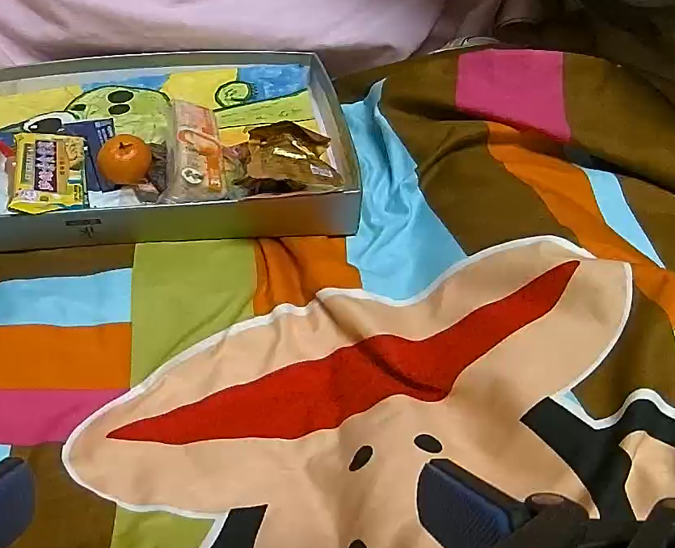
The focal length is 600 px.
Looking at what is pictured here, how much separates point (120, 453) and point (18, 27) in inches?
18.05

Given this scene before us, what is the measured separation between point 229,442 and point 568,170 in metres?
0.310

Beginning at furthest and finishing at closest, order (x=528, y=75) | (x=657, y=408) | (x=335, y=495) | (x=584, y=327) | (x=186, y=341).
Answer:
(x=528, y=75), (x=186, y=341), (x=584, y=327), (x=335, y=495), (x=657, y=408)

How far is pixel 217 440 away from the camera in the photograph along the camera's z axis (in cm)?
30.8

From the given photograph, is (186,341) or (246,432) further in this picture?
(186,341)

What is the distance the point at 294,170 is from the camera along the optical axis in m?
0.379

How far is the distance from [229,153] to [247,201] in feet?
0.262

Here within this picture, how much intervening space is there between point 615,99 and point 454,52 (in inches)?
5.76

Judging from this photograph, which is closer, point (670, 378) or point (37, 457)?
point (670, 378)

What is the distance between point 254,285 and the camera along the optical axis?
0.374m

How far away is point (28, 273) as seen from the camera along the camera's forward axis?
1.189 ft

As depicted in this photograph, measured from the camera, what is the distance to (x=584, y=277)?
0.316 m

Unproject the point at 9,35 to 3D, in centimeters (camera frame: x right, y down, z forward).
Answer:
(-32.1, -25.3, 51.2)

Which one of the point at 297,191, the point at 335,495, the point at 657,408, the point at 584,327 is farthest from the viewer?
the point at 297,191

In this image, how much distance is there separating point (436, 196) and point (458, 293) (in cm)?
9.9

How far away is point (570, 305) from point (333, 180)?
0.167 m

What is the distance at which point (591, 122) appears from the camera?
431mm

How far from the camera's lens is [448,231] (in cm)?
40.4

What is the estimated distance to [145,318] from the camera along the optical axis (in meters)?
0.351

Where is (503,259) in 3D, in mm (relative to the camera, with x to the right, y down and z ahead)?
(100, -10, 354)

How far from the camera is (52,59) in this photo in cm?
53.8

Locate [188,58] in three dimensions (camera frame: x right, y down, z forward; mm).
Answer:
(-138, -213, 550)

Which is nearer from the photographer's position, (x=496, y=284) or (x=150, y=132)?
(x=496, y=284)
